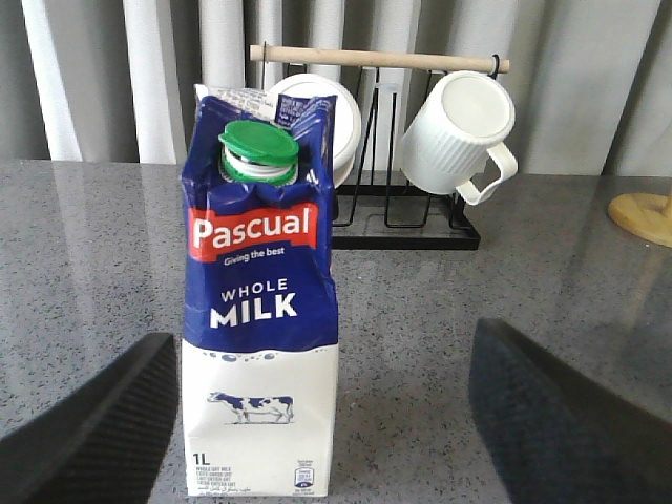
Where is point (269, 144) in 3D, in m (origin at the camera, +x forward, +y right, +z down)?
(0.199, -0.026, -0.033)

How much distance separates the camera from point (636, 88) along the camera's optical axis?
652 millimetres

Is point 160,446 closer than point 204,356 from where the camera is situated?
Yes

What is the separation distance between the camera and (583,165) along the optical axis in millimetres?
712

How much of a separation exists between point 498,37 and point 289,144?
511 mm

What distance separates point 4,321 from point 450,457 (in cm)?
32.6

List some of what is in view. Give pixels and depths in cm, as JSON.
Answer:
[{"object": "milk", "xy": [264, 316], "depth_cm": 21.3}]

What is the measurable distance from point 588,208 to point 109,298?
542 millimetres

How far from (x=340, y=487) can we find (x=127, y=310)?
21.7 centimetres

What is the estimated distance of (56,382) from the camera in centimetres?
33.3

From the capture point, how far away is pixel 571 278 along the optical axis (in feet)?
1.60

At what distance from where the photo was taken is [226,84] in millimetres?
606

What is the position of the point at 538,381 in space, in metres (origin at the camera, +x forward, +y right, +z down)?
(0.083, 0.032, 0.025)

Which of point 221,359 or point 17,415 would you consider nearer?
point 221,359

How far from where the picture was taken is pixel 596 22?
0.62 meters

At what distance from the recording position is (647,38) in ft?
2.03

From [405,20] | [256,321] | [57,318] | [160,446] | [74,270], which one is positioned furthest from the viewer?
[405,20]

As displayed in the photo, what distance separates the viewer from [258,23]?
57.6 centimetres
